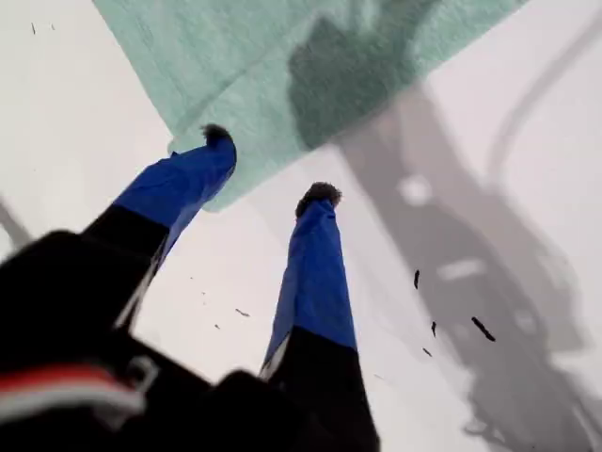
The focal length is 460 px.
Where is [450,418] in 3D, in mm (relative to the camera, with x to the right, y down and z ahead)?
(88, 111, 269)

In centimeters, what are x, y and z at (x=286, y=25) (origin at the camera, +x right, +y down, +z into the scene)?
(-0.5, -9.2, 21.2)

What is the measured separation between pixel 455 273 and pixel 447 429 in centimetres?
10.8

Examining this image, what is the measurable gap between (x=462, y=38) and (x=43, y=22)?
25.4 cm

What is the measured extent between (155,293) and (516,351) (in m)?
0.253

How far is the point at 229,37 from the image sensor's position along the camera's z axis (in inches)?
9.06

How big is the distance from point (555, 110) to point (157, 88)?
20.4 centimetres

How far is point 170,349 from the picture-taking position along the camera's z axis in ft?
1.249

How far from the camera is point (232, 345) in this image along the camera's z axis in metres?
0.339

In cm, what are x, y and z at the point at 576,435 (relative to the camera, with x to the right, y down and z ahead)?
(14.1, 10.6, 23.5)

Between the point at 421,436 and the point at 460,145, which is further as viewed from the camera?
the point at 421,436

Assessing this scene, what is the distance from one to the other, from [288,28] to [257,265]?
0.465 ft

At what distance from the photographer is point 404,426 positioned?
28.9 centimetres

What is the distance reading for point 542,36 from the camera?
170mm

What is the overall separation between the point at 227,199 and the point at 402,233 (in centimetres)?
10.8

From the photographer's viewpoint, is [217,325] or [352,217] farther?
[217,325]

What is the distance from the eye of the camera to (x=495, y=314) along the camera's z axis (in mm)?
228

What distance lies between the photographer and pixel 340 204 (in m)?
0.242

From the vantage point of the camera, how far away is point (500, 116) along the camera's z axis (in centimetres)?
18.8

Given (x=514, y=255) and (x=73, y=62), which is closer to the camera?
(x=514, y=255)

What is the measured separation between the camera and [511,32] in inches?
6.86
